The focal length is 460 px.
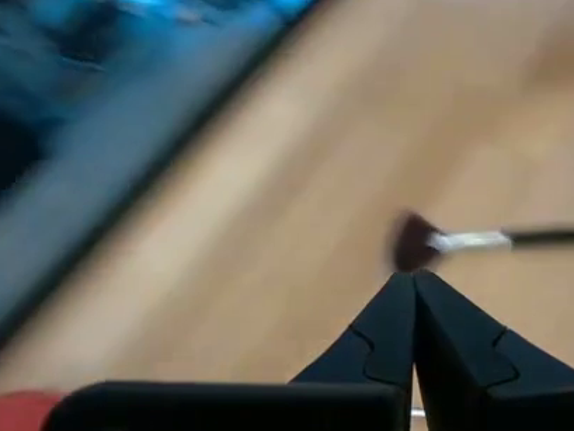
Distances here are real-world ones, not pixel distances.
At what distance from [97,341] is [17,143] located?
6.669ft

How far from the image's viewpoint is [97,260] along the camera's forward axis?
16.04 inches

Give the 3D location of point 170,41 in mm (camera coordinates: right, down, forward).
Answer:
(-559, -854, 2334)

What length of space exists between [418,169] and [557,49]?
137mm

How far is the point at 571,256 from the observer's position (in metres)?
0.22

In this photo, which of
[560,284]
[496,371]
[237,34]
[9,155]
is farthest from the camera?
[237,34]

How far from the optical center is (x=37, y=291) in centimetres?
40.5

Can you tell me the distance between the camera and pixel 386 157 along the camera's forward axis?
12.57 inches

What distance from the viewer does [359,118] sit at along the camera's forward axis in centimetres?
35.7

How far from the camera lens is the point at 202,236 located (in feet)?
1.19

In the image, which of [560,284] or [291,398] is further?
[560,284]

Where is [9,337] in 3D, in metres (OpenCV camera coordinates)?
(-0.219, 0.098, 0.399)

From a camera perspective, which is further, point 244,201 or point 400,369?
point 244,201

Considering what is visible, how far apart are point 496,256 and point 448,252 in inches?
1.06

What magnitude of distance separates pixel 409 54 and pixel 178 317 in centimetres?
27.7

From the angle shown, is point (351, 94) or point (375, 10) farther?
point (375, 10)

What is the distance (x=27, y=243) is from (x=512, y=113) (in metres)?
2.14

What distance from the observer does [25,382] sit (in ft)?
1.19

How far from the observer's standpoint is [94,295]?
382 mm

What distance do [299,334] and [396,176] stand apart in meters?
0.12

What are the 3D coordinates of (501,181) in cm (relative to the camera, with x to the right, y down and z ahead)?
(13.1, -2.1, 26.2)

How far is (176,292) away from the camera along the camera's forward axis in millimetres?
340

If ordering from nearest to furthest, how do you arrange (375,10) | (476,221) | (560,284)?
(560,284)
(476,221)
(375,10)
